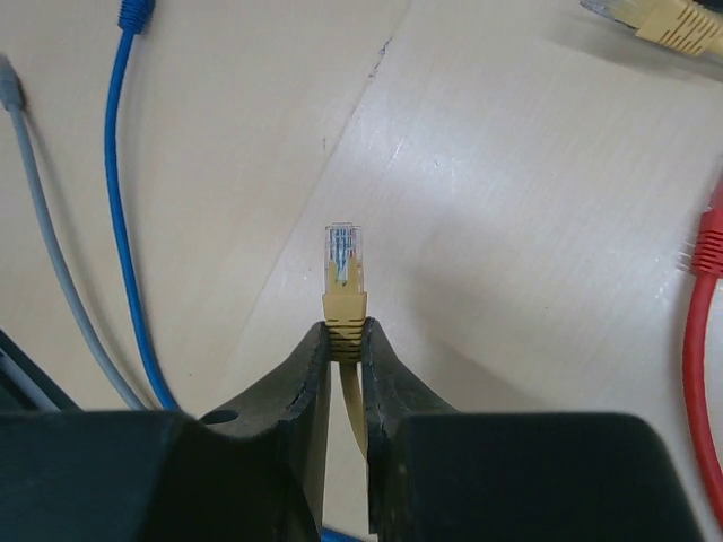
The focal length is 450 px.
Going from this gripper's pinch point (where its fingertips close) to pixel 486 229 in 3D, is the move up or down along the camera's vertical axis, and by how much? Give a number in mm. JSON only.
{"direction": "up", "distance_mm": 37}

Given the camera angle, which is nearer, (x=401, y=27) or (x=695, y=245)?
(x=695, y=245)

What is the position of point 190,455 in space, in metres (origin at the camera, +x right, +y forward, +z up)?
(-0.015, 0.037, -0.015)

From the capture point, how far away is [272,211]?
217mm

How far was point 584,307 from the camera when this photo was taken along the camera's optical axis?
0.168 m

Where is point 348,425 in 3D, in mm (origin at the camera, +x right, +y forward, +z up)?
(-7, 203, -69)

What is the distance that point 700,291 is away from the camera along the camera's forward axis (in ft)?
0.497

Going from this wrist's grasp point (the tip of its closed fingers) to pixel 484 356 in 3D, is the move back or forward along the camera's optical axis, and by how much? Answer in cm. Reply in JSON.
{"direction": "forward", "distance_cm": 3.3}

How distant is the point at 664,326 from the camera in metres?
0.159

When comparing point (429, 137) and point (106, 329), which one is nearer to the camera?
point (429, 137)

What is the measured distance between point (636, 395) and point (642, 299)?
35 mm

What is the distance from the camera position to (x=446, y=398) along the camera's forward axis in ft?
0.615

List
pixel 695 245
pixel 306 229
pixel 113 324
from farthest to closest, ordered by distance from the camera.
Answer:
pixel 113 324 > pixel 306 229 > pixel 695 245

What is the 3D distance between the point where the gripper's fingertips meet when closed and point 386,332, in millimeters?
50

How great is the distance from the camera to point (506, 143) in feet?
0.581

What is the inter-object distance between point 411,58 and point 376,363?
14.3 cm

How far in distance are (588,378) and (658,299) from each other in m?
0.038

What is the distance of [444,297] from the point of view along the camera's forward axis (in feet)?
0.614

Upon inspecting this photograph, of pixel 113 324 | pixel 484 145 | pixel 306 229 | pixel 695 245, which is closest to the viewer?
pixel 695 245

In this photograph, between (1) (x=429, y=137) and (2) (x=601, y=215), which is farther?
(1) (x=429, y=137)

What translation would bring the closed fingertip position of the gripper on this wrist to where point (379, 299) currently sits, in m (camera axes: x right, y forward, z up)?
(0.012, 0.049, 0.008)

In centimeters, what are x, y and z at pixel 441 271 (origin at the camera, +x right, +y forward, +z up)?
(3.2, 18.8, 0.1)

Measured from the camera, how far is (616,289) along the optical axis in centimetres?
16.4

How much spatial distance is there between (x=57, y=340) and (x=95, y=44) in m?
0.178

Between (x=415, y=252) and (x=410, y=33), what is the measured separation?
94mm

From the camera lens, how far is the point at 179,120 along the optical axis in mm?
237

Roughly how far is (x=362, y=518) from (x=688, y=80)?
217 millimetres
